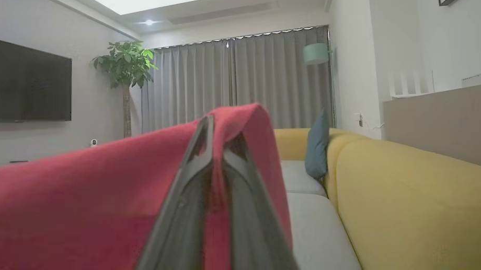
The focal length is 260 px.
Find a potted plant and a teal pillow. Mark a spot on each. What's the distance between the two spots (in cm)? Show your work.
Potted plant: pixel (125, 64), depth ~ 349.7 cm
Teal pillow: pixel (318, 133), depth ~ 186.4 cm
Offset in the image plane ~ 210.5 cm
Depth offset = 349.7 - 186.4 = 163.3 cm
Straight-line distance = sqrt(offset in the image plane**2 + depth offset**2) = sqrt(210.5**2 + 163.3**2) = 266.4 cm
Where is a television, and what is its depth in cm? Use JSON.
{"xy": [2, 81], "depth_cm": 221.6}
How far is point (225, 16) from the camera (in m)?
3.98
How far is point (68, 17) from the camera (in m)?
3.09
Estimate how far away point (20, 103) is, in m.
2.34
